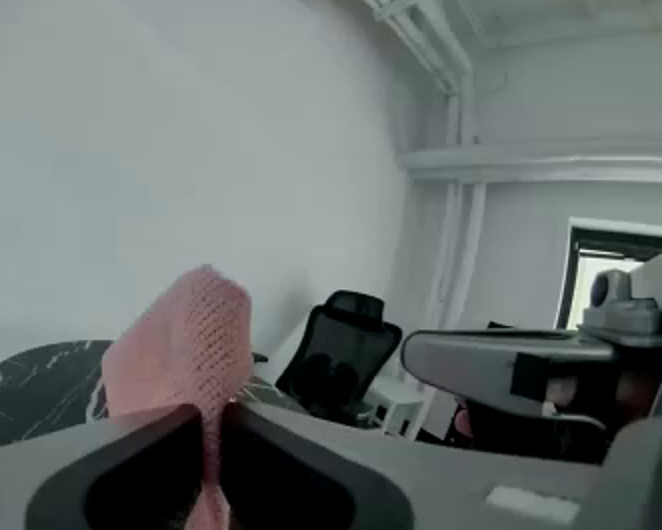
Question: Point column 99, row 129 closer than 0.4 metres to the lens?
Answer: Nope.

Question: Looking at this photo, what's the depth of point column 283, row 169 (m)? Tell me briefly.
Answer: Maybe 1.54 metres.

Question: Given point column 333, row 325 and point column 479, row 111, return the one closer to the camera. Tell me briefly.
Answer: I'd say point column 333, row 325.

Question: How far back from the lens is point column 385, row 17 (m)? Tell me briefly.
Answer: I'd say 1.63 metres.

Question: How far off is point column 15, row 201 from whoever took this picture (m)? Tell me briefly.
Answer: 0.64 metres from the camera.

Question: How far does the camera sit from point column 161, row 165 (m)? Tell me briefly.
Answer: The depth is 1.05 metres.

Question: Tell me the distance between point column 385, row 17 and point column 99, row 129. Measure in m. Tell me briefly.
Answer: It's about 1.77 metres.

